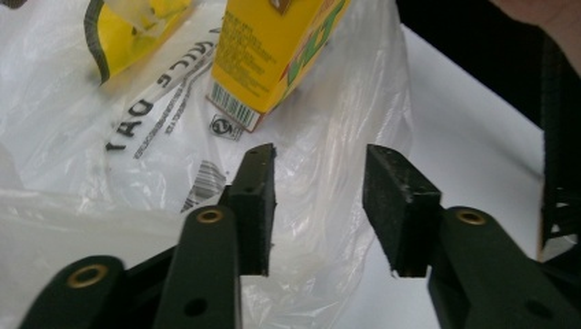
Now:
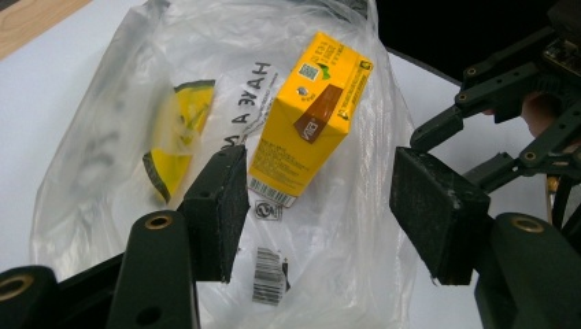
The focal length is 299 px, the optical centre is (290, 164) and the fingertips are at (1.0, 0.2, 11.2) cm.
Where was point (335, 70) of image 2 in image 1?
out of view
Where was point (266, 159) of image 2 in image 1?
[230, 47]
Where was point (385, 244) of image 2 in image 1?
[347, 184]
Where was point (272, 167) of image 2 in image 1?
[235, 61]
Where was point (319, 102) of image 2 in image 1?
out of view
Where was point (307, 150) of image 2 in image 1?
[276, 28]
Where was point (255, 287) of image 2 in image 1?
[187, 202]
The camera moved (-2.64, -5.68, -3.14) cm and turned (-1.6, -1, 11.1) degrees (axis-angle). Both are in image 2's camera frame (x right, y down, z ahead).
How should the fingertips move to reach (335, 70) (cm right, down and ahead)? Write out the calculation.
In image 1: out of view, so can't triangulate
Depth ≈ 16.2 cm
Right of the camera = (x − centre x) × depth / focal length = (335 − 290) × 16.2 / 299 = 2.4 cm
Down from the camera = (y − centre y) × depth / focal length = (70 − 164) × 16.2 / 299 = -5.1 cm
Offset = (right, down, depth) − fingertips = (2.4, -5.1, 16.2) − (1.0, 0.2, 11.2) = (1.4, -5.3, 5.0) cm
If I closed now, would that point be between the fingertips? no
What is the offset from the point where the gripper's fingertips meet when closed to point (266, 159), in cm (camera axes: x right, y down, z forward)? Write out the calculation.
In image 1: (230, 47)
Lens distortion: small
Without the rotation = (230, 47) rotated by (1.6, 1, -11.1) degrees = (212, 51)
Shift in y = 51 − 159 = -108 px
Pixels from centre = 51 − 164 = -113 px
Depth = (focal length × move down − pixels from centre × move ahead) / shift = (299 × (-5.68) − (-113) × (-3.14)) / (-108) = (-1698.32 − 354.82) / (-108) = -2053.14 / (-108) = 19.0 cm
Right of the camera = (x − centre x) × depth / focal length = (266 − 290) × 19.0 / 299 = -1.5 cm
Down from the camera = (y − centre y) × depth / focal length = (159 − 164) × 19.0 / 299 = -0.3 cm
Offset = (right, down, depth) − fingertips = (-1.5, -0.3, 19.0) − (1.0, 0.2, 11.2) = (-2.5, -0.5, 7.8) cm
If I closed now, would that point be between the fingertips? no
